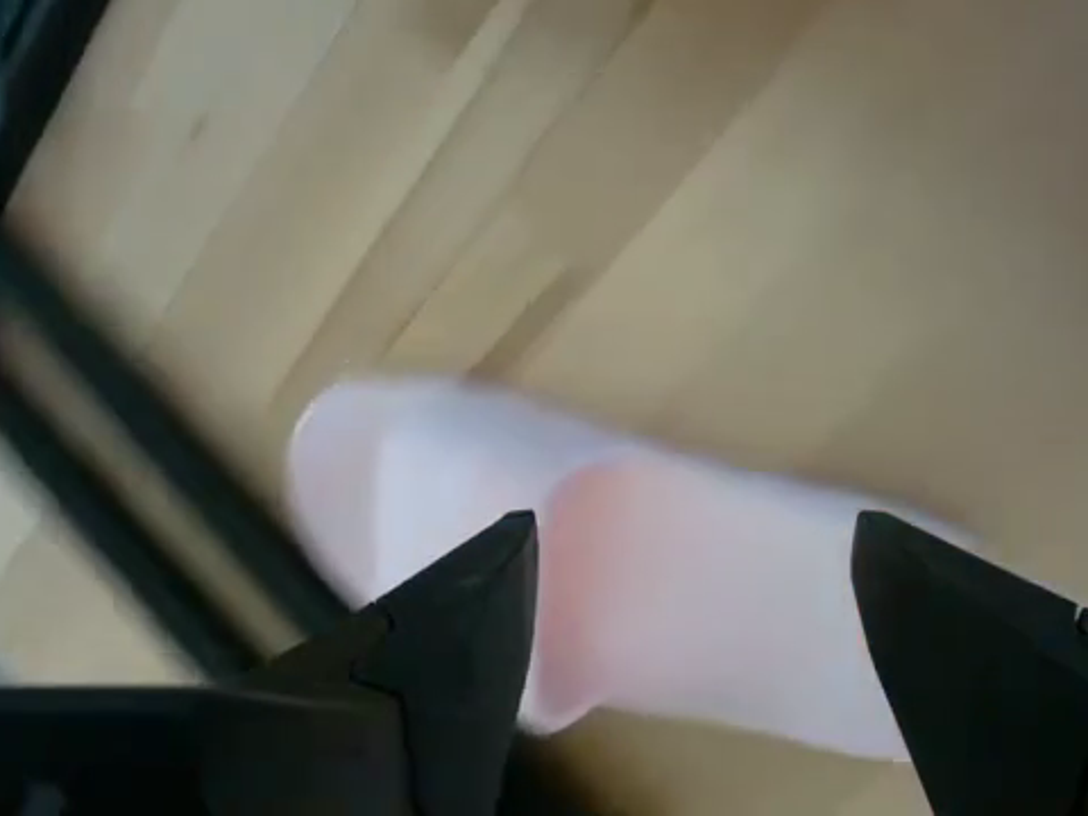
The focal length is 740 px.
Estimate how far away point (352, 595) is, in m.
0.291
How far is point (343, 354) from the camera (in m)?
0.290
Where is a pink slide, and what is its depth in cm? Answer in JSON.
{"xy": [697, 597], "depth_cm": 25.4}
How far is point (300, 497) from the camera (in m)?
0.289
